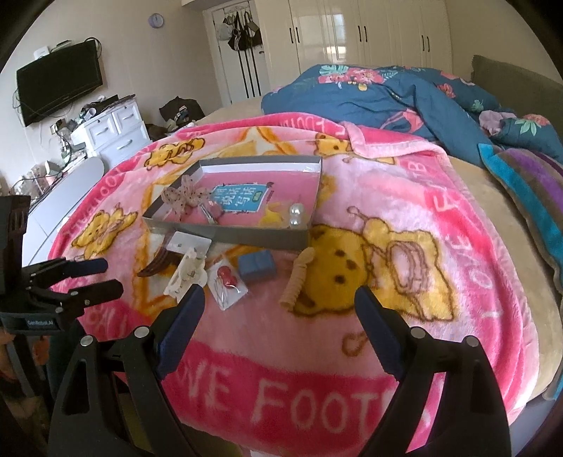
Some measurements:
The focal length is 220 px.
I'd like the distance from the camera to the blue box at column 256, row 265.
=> about 9.9 in
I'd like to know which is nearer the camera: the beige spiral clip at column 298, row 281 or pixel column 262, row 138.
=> the beige spiral clip at column 298, row 281
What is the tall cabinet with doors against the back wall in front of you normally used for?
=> It is normally used for storing clothes and other belongings.
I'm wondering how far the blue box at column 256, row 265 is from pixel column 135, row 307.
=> about 7.4 in
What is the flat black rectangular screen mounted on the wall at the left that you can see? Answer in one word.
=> Television
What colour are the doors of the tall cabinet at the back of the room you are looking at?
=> The cabinet doors are cream.
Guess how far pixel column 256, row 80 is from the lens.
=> about 108.1 in
